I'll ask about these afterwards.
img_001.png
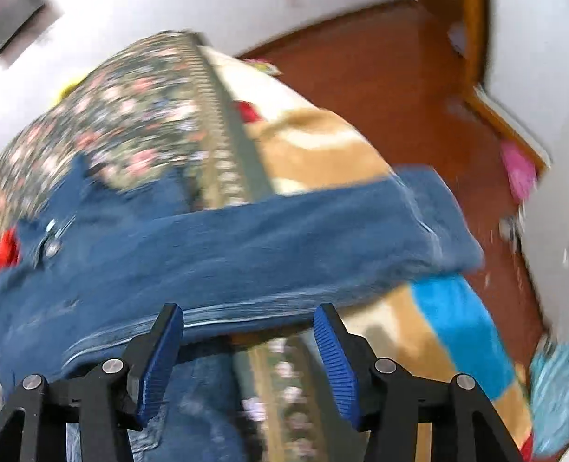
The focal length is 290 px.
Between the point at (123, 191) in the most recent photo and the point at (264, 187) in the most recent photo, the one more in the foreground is the point at (264, 187) in the most recent photo.
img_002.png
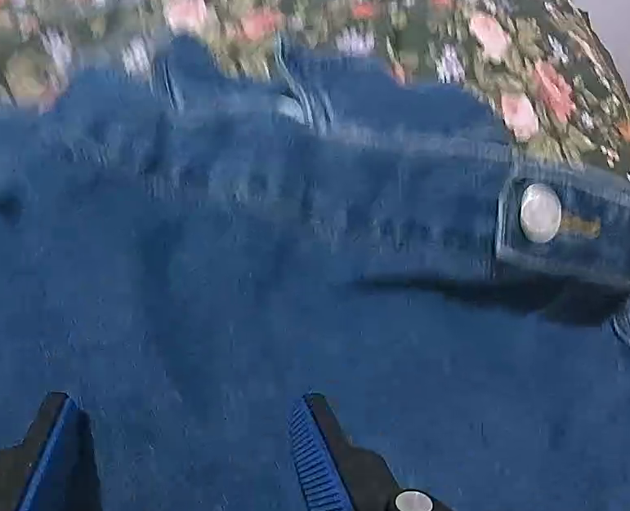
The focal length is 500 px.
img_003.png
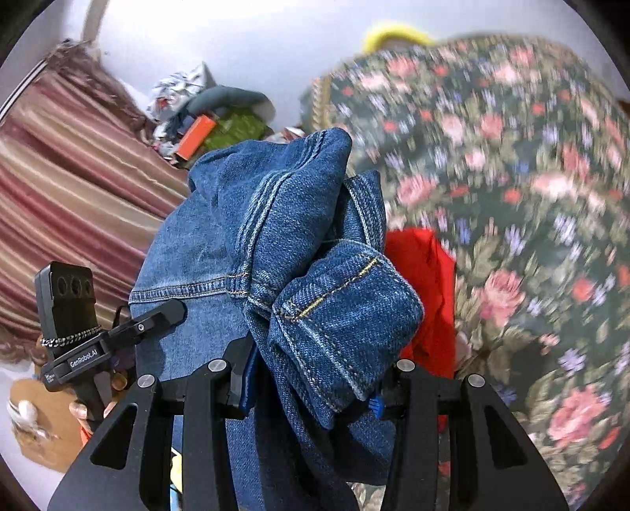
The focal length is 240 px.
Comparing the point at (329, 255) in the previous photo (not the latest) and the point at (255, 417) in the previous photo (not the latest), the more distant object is the point at (329, 255) in the previous photo (not the latest).
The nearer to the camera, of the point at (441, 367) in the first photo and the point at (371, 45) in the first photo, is the point at (441, 367) in the first photo.
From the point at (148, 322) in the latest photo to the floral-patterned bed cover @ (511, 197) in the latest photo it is 32 cm.
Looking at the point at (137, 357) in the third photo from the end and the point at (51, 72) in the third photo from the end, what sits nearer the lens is the point at (137, 357) in the third photo from the end.
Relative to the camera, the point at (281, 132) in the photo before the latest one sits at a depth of 19 cm.
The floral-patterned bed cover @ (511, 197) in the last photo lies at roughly 16 cm from the camera.
